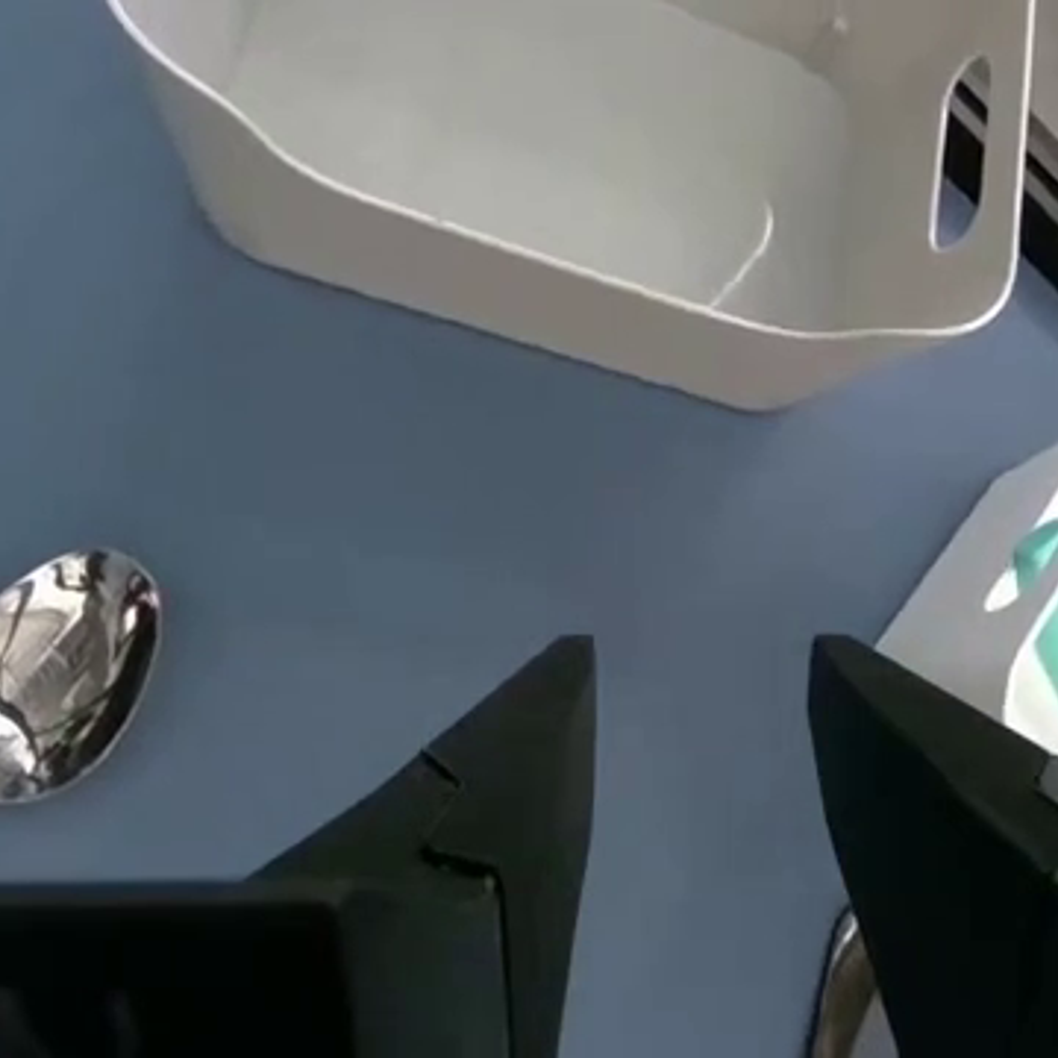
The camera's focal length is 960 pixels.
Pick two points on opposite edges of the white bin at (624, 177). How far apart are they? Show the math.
Actual size ~ 19.0 cm
Opposite edges: (204, 204), (1018, 204)
Apparent size = 1018 - 204 = 814 px
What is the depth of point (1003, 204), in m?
0.226
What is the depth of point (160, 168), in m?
0.242
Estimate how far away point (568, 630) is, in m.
0.252
